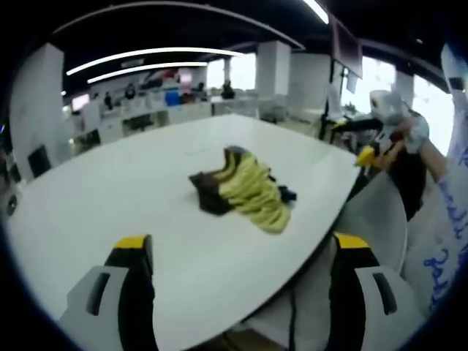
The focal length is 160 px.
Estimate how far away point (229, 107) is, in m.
2.58
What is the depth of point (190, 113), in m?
2.34
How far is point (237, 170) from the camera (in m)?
0.44
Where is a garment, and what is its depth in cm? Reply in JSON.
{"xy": [244, 192], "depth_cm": 38.1}
